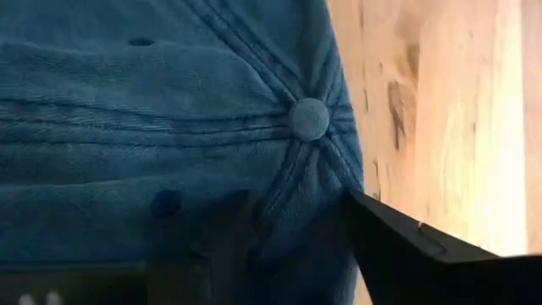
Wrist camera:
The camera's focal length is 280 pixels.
What's the depth to the top button located at (308, 119)? Report lengths in millimeters. Reply in plain English.
Answer:
Its depth is about 107 millimeters.
Checking: how far is pixel (124, 152) from my camera right now? Report lengths in millimeters. Reply in plain English.
Answer:
It's roughly 98 millimeters from the lens.
depth check: pixel (431, 182) vs pixel (37, 216), which is farther
Reply in plain English.
Answer:
I'd go with pixel (431, 182).
